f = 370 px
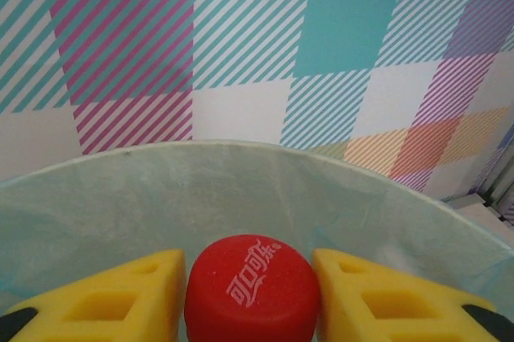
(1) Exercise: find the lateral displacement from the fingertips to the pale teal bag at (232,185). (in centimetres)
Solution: Left: 0.7 cm.
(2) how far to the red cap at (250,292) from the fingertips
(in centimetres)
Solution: Approximately 1.8 cm.
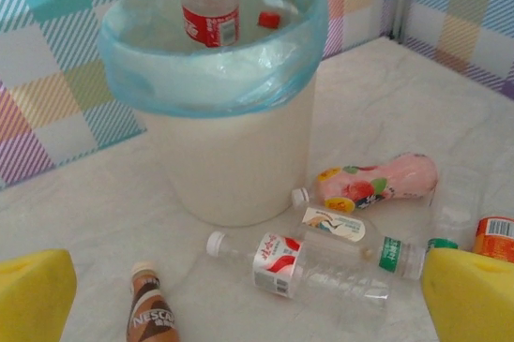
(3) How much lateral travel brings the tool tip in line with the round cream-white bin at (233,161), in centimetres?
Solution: Left: 1.4 cm.
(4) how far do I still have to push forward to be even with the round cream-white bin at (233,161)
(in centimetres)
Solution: Approximately 30.6 cm.
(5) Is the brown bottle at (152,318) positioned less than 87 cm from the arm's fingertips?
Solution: Yes.
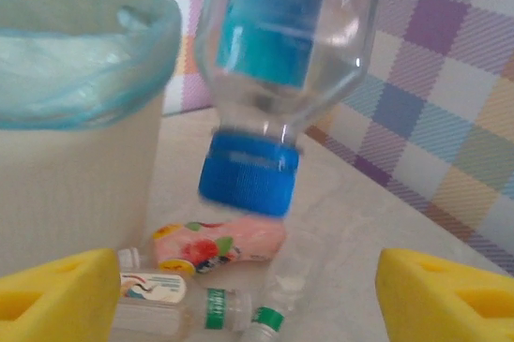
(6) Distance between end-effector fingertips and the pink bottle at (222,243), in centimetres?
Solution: Approximately 35.9 cm.
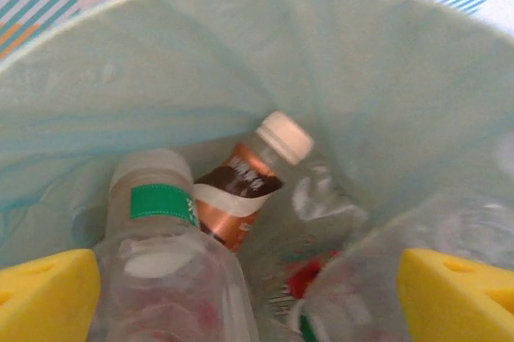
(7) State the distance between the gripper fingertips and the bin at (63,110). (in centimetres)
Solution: Approximately 7.2 cm.
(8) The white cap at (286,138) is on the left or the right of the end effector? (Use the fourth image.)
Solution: Right.
